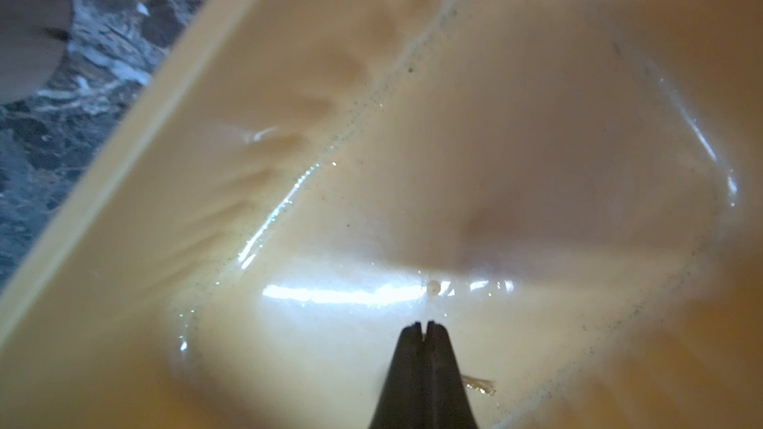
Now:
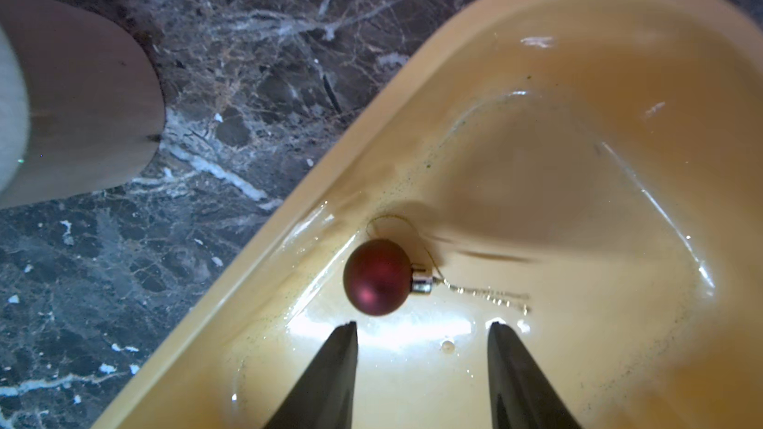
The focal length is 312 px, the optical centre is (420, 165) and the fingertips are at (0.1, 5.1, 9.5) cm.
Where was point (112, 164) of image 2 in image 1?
out of view
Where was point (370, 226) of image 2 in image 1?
[340, 149]
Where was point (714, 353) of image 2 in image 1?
[735, 286]
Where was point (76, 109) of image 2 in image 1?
out of view
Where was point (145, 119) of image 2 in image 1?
[39, 4]
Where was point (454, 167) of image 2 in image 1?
[442, 72]
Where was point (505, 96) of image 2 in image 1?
out of view
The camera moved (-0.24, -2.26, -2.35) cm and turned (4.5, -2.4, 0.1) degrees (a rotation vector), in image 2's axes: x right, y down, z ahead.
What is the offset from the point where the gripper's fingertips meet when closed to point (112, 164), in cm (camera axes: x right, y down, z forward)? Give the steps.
In image 1: out of view, so can't triangulate
Estimated depth ≈ 13.0 cm
Right of the camera = (x - centre x) * depth / focal length = (112 - 420) * 13.0 / 312 = -12.8 cm
Down from the camera = (y - centre y) * depth / focal length = (164 - 165) * 13.0 / 312 = 0.0 cm
From the fingertips = (right, down, depth) - fingertips = (-12.8, 0.0, 13.0) - (0.1, 5.1, 9.5) = (-12.9, -5.1, 3.5) cm
Between the fingers? no
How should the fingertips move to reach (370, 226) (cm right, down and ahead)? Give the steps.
In image 1: (340, 149)
Lens distortion: small
With the camera's turn undone = (340, 149) rotated by (-4.5, 2.4, -0.1) degrees = (354, 174)
Disparity in y = 174 - 226 = -52 px
Pixels from centre = 174 - 165 = 9 px
Depth = (focal length * move down - pixels from centre * move ahead) / disparity = (312 * (-2.26) - 9 * (-2.35)) / (-52) = (-705.12 - (-21.15)) / (-52) = -683.97 / (-52) = 13.2 cm
Right of the camera ≈ -2.1 cm
Down from the camera ≈ 2.4 cm
From the fingertips = (right, down, depth) - fingertips = (-2.1, 2.4, 13.2) - (0.1, 5.1, 9.5) = (-2.2, -2.7, 3.7) cm
Between the fingers? no
